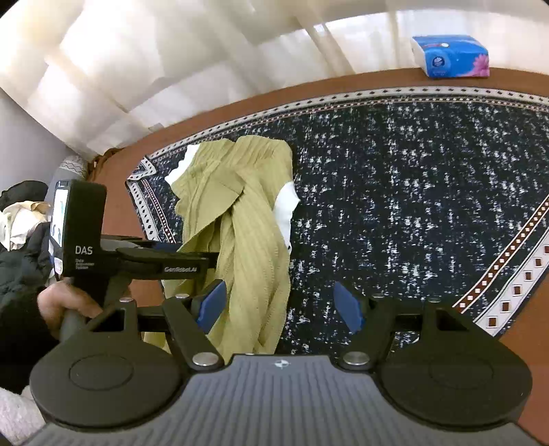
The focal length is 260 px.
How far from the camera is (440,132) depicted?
0.268 metres

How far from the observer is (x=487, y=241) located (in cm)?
18.5

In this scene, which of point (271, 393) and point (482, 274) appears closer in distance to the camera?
point (271, 393)

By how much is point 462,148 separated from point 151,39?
0.634 m

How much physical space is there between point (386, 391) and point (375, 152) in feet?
0.978

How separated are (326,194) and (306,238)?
5.9 centimetres

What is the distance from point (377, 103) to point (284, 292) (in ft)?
1.008

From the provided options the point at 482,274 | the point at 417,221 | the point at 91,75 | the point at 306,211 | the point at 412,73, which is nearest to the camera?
the point at 482,274

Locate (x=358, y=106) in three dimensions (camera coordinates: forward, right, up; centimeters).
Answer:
(35.2, 11.8, 18.7)

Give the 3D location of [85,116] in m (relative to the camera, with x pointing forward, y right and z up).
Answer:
(0.653, -0.704, 0.398)

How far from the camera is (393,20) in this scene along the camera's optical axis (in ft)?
1.031

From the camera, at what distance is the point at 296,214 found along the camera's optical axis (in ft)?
0.959

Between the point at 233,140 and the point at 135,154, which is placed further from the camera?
the point at 135,154

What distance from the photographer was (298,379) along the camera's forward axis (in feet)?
0.166

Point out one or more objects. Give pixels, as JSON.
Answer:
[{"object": "olive-green ribbed sweater", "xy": [240, 220]}]

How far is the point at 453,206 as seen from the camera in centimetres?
21.7

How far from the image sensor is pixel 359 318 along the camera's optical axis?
0.289 feet

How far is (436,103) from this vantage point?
11.57 inches
